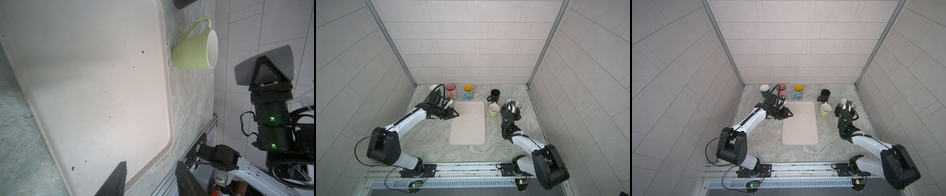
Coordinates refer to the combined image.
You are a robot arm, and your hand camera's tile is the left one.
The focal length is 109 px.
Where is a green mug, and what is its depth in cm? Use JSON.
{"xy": [193, 50], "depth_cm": 26.9}
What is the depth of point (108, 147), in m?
0.211
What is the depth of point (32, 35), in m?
0.129
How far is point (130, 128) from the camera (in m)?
0.245
